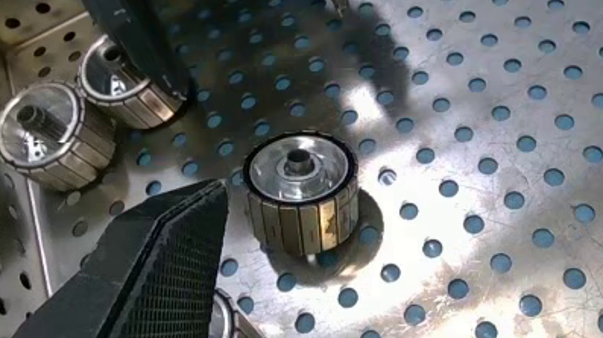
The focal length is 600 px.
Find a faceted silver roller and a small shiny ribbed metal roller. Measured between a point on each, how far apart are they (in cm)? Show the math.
Faceted silver roller: pixel (53, 137), depth ~ 20.7 cm
Small shiny ribbed metal roller: pixel (111, 81), depth ~ 21.2 cm
Offset across the image ~ 2.7 cm
Depth offset = 21.2 - 20.7 = 0.5 cm
Distance = sqrt(offset across the image**2 + depth offset**2) = sqrt(2.7**2 + 0.5**2) = 2.7 cm
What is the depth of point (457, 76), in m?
0.211
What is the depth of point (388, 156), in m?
0.200
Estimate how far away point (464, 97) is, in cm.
20.5
